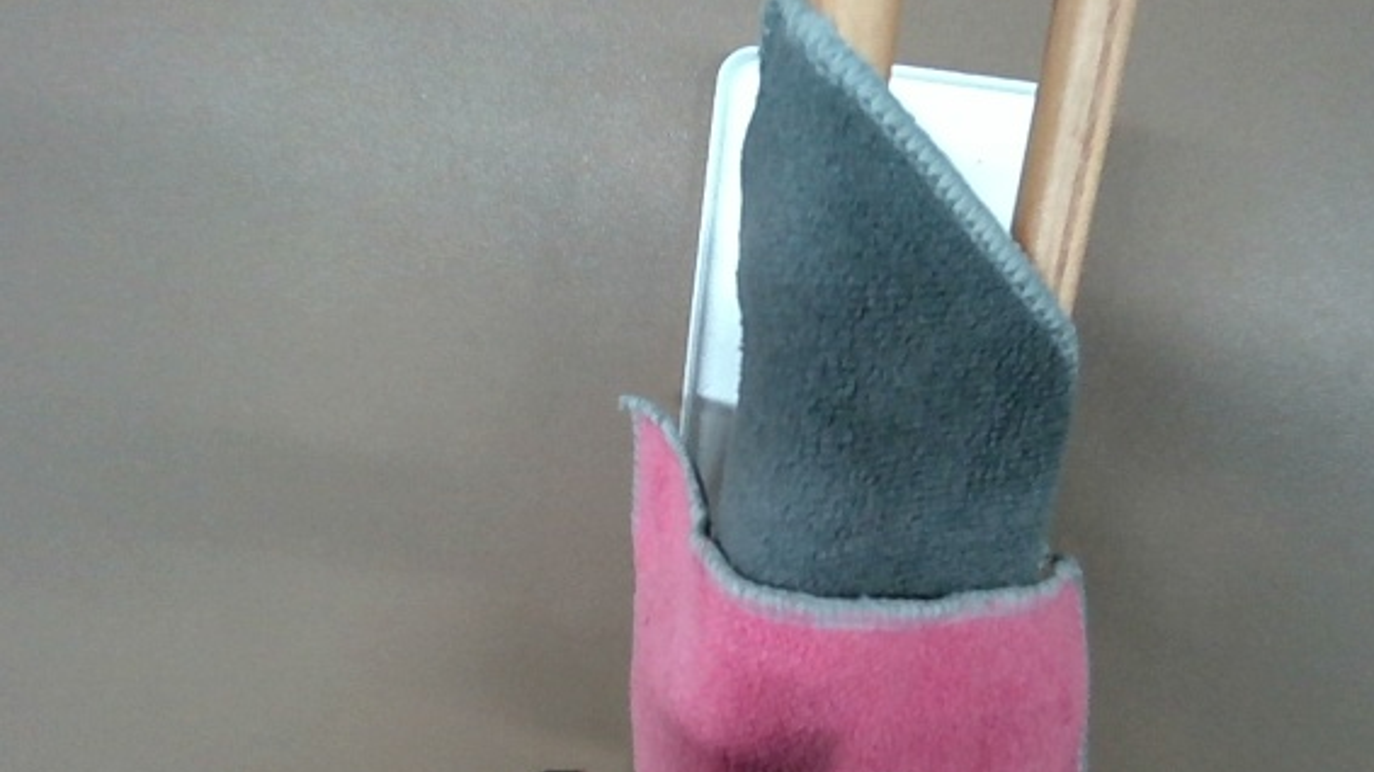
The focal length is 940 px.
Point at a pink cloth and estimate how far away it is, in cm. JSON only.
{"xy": [773, 697], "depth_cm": 16.6}
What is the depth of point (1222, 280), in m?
0.278
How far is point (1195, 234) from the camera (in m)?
0.275
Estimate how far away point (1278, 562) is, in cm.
29.8
